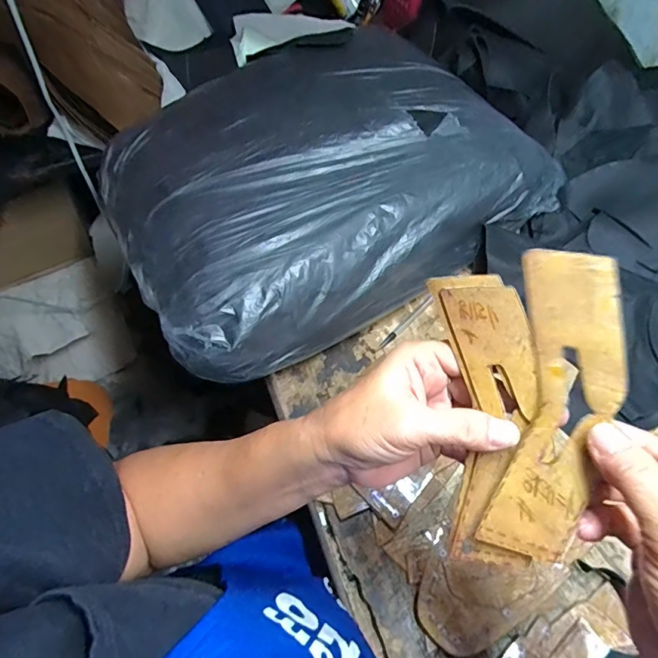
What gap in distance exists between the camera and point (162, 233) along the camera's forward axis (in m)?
0.49

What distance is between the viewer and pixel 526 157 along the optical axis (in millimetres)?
521

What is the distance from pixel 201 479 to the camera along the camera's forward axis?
0.954 feet

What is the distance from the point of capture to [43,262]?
4.210ft

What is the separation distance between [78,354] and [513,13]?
1113 mm

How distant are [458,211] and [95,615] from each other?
472 mm

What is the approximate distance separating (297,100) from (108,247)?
0.75 meters

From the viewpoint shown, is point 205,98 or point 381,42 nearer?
point 205,98

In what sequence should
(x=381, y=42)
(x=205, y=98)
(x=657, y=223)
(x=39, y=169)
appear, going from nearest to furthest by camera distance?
1. (x=657, y=223)
2. (x=205, y=98)
3. (x=381, y=42)
4. (x=39, y=169)

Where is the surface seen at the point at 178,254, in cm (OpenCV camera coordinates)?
(-16.0, -8.0, 47.5)

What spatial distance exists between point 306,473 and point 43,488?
0.14 metres

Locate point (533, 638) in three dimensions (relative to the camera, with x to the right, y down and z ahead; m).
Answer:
(0.167, 0.252, 0.364)

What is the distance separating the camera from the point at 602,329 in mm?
207

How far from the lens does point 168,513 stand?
29.9 centimetres

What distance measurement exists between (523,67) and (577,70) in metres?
0.07

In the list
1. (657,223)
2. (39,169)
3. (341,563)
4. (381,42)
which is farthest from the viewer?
(39,169)

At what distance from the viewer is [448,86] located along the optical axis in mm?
554

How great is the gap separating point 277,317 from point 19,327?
2.983ft

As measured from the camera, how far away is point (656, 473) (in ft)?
0.60

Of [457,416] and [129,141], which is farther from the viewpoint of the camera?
[129,141]

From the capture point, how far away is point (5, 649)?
163 millimetres

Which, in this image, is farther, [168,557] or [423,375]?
[168,557]

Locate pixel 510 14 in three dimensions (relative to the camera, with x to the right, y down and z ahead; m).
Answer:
(0.260, -0.452, 0.641)
